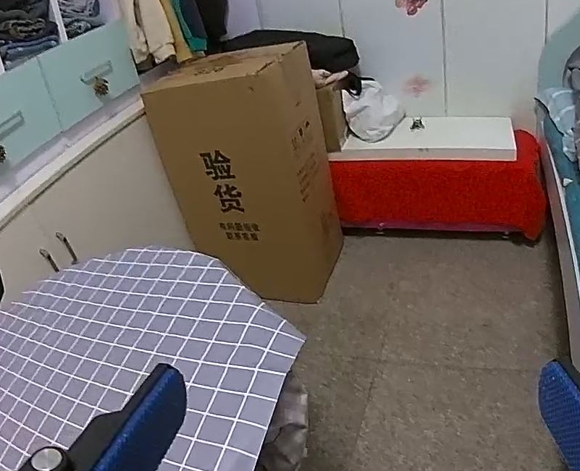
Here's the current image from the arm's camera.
quick q: point (481, 161) under 70 cm from the cam?
A. Yes
B. No
B

Give the depth of point (463, 24) relative to the camera.
A. 219 cm
B. 329 cm
C. 495 cm
D. 146 cm
D

Point (257, 128) vs point (272, 262): is the first one farther from the camera?
A. Yes
B. No
B

I want to know how far point (553, 113) is from the camera.
A. 87 cm
B. 137 cm
B

What's the camera depth reading for point (318, 240)?
A. 305 cm
B. 154 cm
C. 39 cm
D. 78 cm
B

How far from the camera would you say point (221, 168) is?
A. 136 cm
B. 92 cm
A

